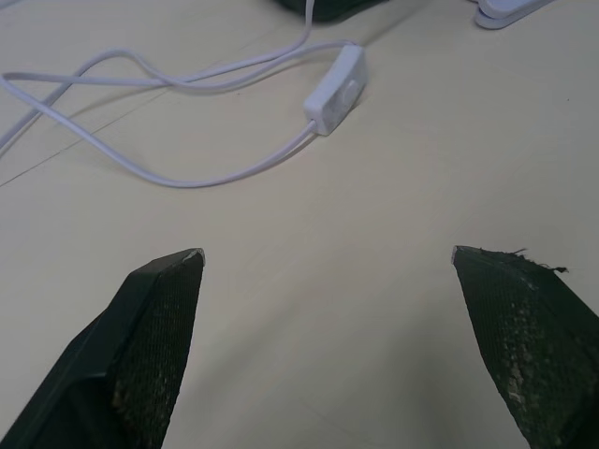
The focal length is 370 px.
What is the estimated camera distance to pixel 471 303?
9.3 centimetres

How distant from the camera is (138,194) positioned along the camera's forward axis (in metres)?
0.226

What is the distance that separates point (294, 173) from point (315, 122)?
0.035 m

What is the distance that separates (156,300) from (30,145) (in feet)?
0.959

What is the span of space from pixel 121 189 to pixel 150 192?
23 millimetres

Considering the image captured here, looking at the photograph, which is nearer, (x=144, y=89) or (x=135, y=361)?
(x=135, y=361)

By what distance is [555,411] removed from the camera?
0.063 m

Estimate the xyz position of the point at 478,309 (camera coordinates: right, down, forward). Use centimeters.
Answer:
(4.4, 2.0, 8.9)

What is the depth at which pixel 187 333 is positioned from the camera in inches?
3.50

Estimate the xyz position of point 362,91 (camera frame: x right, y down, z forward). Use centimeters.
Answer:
(4.2, -8.9, 24.3)

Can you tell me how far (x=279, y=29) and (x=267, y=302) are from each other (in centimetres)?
24.9

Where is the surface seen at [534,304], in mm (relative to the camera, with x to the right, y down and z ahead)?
(44, 15, 68)

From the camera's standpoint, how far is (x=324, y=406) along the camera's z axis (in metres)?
0.117

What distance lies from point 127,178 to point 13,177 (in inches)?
4.05

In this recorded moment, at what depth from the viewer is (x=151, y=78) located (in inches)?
11.92

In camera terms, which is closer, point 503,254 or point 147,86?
point 503,254

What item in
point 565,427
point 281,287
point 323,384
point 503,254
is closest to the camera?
point 565,427

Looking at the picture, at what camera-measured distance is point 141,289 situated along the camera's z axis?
7.0 cm

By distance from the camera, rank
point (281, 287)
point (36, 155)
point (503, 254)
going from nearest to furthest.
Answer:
point (503, 254) → point (281, 287) → point (36, 155)

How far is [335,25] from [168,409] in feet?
0.975

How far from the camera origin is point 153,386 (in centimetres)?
6.8

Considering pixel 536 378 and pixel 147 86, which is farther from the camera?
pixel 147 86

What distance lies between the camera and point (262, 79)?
10.62 inches
